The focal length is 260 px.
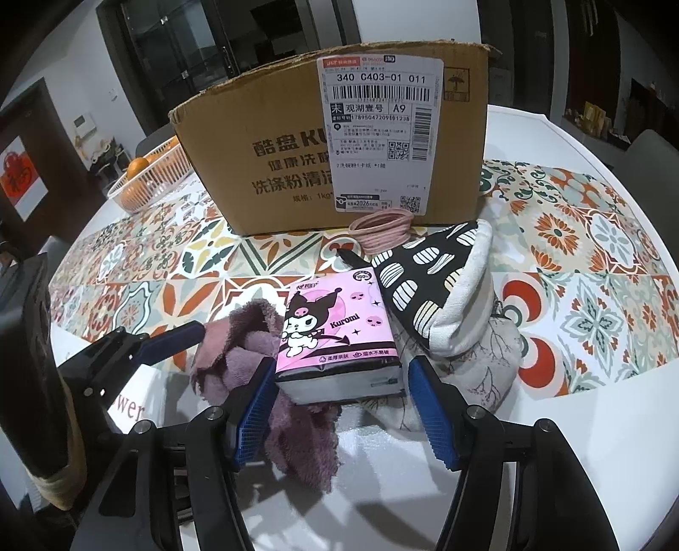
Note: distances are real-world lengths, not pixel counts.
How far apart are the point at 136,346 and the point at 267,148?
6.55 inches

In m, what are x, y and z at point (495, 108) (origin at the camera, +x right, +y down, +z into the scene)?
(0.334, -0.405, 0.397)

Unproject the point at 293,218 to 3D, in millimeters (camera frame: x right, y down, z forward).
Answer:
(-44, -65, 223)

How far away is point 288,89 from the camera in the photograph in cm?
12.4

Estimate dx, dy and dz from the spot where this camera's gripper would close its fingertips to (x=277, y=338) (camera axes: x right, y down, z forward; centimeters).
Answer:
(-3.8, -1.0, 1.5)

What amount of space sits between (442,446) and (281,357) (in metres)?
0.075

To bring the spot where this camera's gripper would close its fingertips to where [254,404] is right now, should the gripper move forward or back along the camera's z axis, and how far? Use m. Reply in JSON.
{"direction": "back", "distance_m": 0.045}

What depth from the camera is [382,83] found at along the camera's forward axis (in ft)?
0.382

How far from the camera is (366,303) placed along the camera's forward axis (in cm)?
12.6

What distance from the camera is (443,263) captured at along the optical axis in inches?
4.78

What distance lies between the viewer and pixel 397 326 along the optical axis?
0.468 ft

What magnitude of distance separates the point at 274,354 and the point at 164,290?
0.192 meters

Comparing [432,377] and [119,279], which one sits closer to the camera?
[432,377]

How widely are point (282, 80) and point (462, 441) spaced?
198mm

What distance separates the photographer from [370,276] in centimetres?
14.4

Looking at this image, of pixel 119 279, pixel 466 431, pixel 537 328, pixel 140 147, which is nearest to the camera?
pixel 466 431

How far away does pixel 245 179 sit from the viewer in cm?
18.8

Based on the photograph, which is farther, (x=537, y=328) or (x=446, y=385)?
(x=537, y=328)

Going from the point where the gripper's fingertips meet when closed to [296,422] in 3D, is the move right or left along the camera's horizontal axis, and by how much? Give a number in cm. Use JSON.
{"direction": "left", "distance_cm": 2.7}

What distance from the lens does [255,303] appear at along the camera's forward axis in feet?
0.493

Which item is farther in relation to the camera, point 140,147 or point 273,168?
point 140,147

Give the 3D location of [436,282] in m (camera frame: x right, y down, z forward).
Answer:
(0.043, -0.004, 0.115)

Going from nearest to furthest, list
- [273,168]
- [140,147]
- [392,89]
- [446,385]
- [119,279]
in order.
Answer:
[446,385] → [392,89] → [273,168] → [119,279] → [140,147]

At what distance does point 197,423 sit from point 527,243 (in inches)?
9.89

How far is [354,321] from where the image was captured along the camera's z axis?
0.386 feet

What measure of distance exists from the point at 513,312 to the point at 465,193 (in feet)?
0.312

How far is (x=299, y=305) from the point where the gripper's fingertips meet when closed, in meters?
0.038
